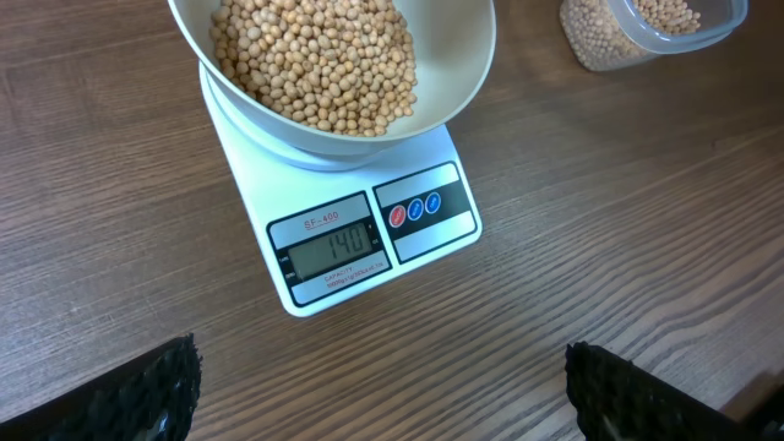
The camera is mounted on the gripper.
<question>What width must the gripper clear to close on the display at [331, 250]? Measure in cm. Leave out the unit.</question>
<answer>2.0</answer>
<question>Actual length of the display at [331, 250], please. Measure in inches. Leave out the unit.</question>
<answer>2.0</answer>
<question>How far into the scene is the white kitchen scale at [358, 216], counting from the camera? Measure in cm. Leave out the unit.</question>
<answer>26.2</answer>
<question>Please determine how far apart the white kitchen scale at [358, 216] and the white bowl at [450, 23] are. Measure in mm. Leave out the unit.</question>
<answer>136</answer>
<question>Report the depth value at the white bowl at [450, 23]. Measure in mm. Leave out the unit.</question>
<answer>251</answer>
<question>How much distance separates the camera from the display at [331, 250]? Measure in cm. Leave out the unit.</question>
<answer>25.4</answer>
